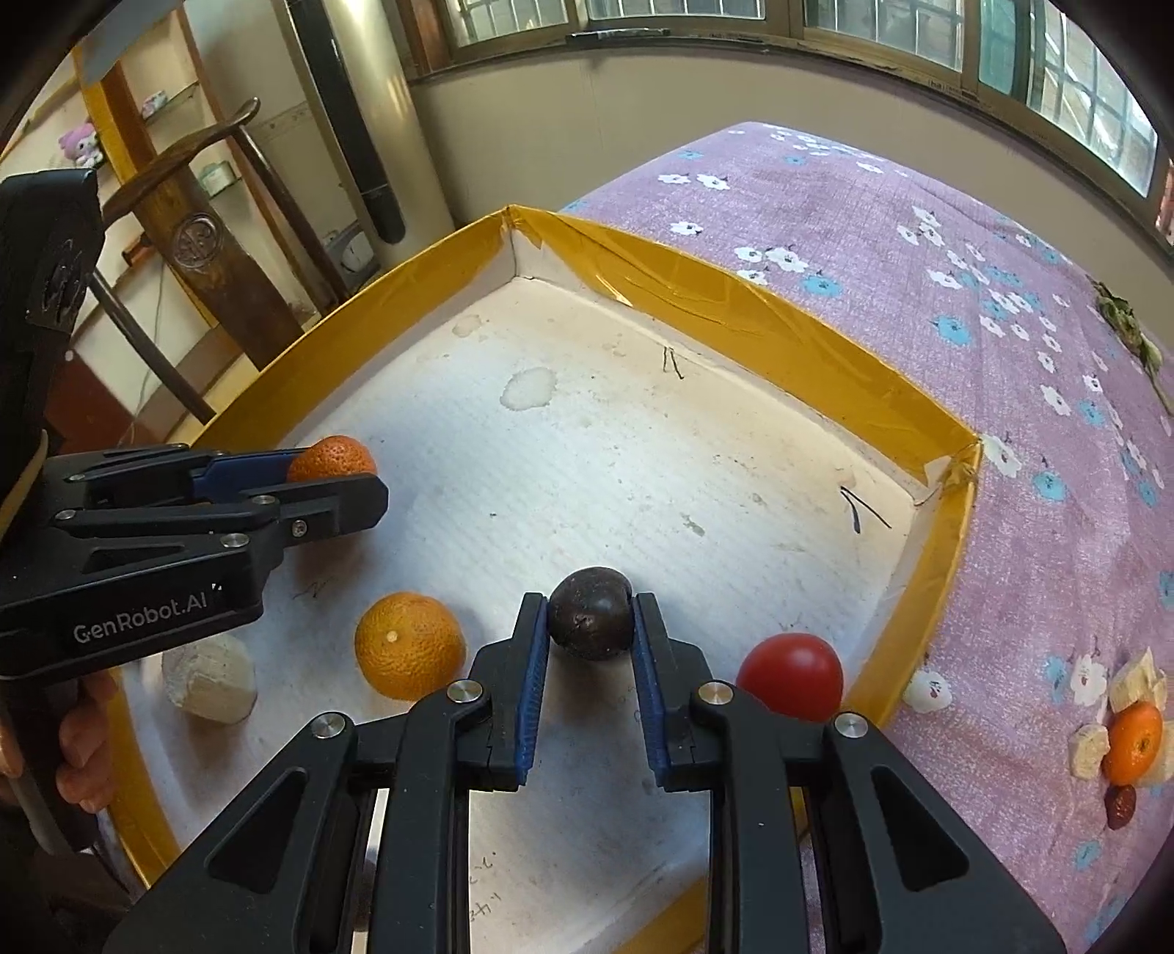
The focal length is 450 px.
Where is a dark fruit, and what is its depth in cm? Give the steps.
Position in the image: (588, 617)
Edge pixels: (591, 567), (591, 660)
Apparent span = 660 - 567 = 93 px
Real span ≈ 2.5 cm
Distance = focal length * real span / apparent span = 450 * 2.5 / 93 = 12.1 cm
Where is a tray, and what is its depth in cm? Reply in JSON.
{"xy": [560, 392], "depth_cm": 17.6}
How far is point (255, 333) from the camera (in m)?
0.618
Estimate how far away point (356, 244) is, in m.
1.547
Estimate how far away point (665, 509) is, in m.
0.147
